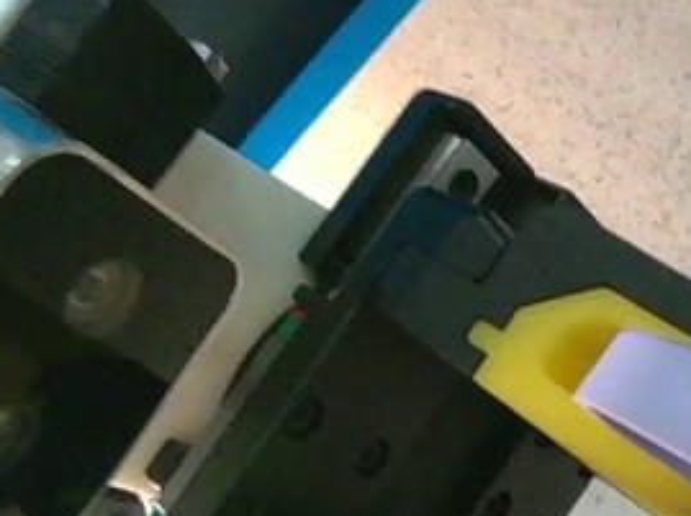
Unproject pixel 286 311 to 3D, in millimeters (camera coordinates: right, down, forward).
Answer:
(-9, 9, 159)

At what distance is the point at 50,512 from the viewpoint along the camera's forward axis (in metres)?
0.129

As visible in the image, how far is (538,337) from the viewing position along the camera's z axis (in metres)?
0.128

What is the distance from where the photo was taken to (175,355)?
13.2 cm

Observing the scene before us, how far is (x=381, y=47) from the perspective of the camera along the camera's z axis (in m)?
0.649

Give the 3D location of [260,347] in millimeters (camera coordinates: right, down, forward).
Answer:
(-13, 14, 160)

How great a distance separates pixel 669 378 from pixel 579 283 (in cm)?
2.9

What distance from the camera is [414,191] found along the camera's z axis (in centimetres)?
15.2

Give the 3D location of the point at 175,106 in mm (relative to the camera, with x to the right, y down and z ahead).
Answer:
(-20, -18, 131)

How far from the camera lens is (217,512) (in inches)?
5.83

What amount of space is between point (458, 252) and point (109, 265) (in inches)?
1.83

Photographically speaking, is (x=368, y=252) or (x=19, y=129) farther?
(x=368, y=252)

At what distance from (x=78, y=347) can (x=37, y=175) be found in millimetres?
23

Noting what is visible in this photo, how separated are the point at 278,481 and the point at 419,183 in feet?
0.163

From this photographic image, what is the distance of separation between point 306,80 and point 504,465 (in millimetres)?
560

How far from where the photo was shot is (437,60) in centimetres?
60.4

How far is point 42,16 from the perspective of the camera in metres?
0.120

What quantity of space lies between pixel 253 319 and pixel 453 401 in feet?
0.111

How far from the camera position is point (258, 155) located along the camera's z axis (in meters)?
0.706

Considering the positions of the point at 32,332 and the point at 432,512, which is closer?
the point at 32,332
